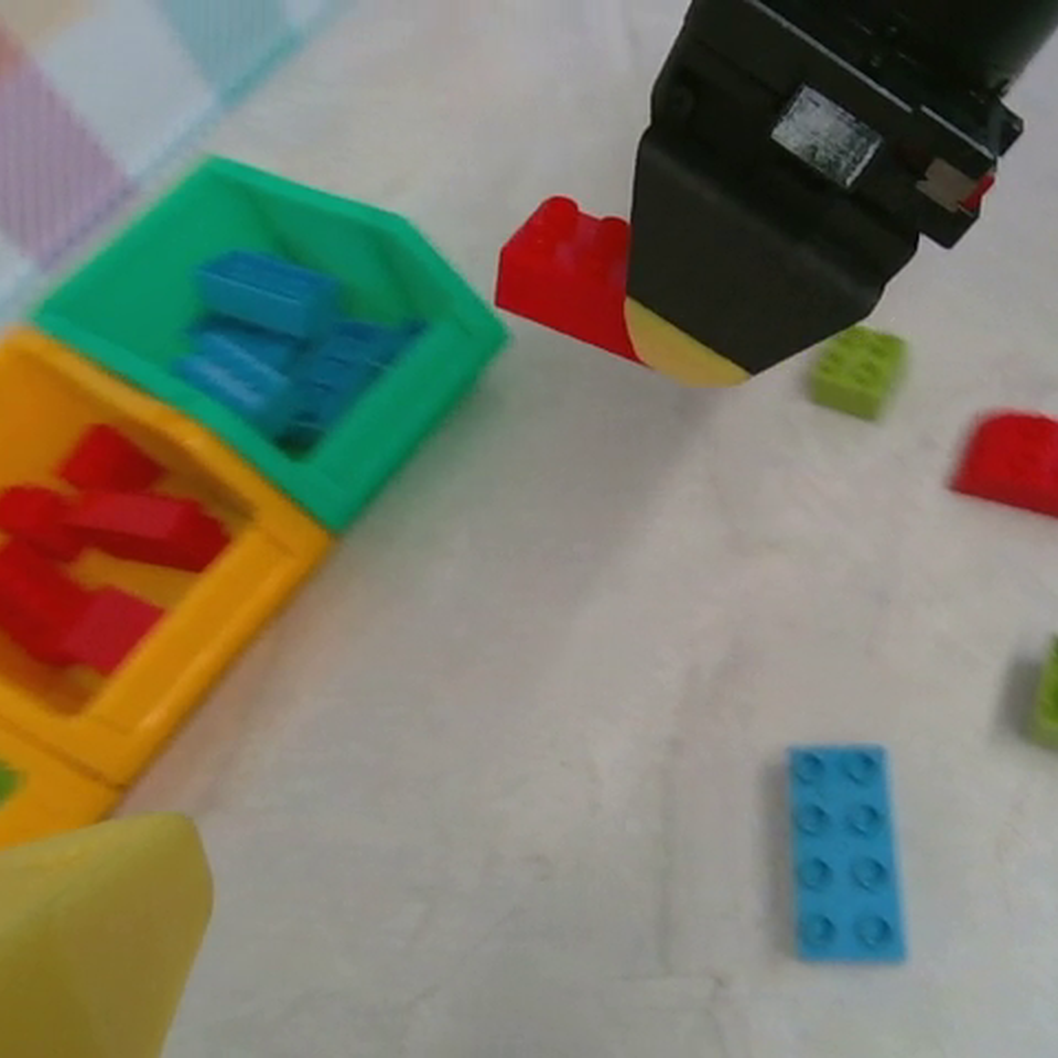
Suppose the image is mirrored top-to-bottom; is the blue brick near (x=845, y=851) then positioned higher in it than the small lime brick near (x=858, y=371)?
Yes
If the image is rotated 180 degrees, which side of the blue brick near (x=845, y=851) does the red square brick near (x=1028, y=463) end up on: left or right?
Left
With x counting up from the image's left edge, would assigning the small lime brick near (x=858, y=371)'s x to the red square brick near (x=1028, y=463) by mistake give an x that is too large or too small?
Too small
